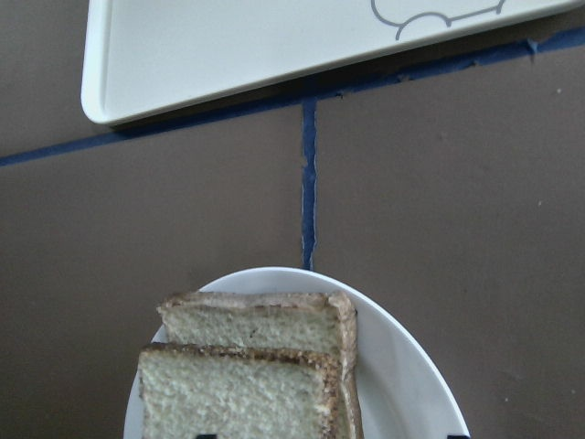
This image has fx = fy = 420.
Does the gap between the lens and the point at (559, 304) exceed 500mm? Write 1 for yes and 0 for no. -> 0
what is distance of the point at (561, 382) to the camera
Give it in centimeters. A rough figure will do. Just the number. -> 20
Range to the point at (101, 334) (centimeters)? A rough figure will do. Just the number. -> 33
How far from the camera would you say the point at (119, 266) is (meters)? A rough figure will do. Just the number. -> 0.34
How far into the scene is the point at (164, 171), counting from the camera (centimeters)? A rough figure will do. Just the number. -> 33
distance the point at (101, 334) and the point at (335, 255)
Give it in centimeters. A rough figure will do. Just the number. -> 20
